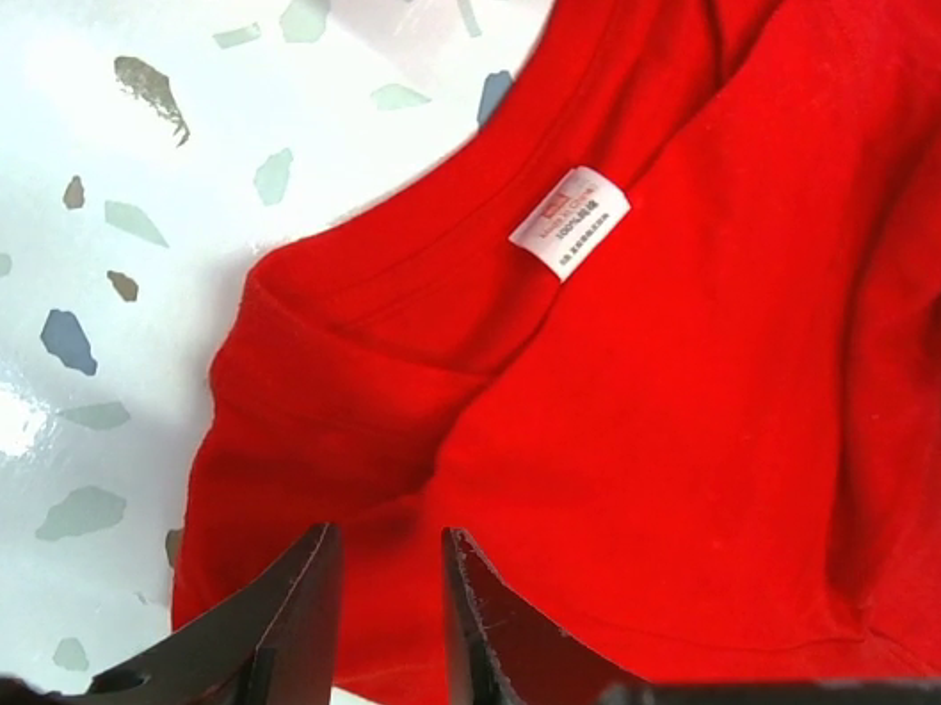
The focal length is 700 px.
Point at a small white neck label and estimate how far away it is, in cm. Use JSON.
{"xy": [584, 207], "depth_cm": 17.2}
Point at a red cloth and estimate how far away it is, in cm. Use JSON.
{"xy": [707, 445], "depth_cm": 21.6}
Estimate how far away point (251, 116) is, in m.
0.160
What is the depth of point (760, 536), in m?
0.231
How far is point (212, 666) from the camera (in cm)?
7.7
